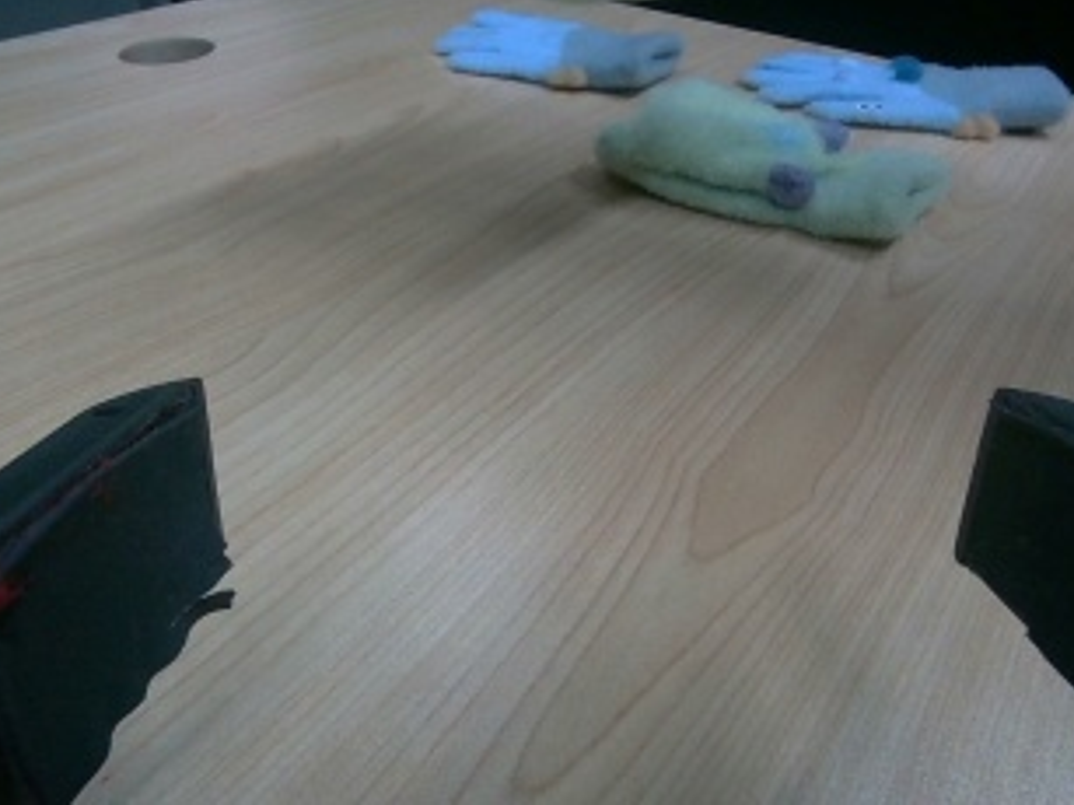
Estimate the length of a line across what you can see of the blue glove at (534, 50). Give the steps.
Real span ≈ 12.5 cm
Endpoints: (443, 38), (672, 68)
Span in the image = √((672 − 443)² + (68 − 38)²) = 231 px
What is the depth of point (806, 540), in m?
0.160
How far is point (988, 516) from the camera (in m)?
0.085
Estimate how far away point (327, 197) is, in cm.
27.7
